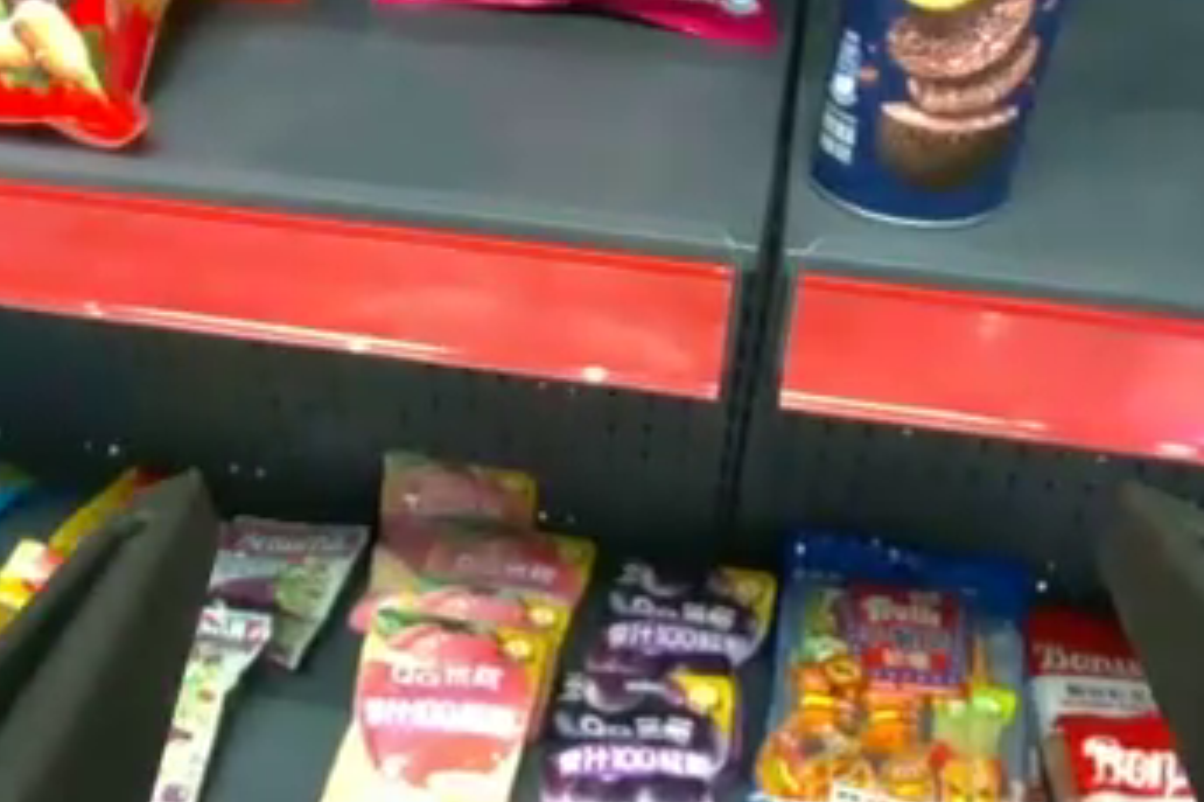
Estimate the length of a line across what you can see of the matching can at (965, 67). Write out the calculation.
True size ≈ 6.0 cm
Opposite edges: (836, 48), (1040, 79)
Apparent size = sqrt((1040 - 836)^2 + (79 - 48)^2) = 206 px
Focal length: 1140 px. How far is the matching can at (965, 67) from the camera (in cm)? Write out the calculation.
Depth = focal length * true size / apparent size = 1140 * 6.0 / 206 = 33.2 cm
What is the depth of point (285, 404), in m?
0.790
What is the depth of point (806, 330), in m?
0.341
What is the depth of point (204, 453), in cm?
83.5
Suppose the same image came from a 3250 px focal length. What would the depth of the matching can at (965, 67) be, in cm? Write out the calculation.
Depth = focal length * true size / apparent size = 3250 * 6.0 / 206 = 94.7 cm
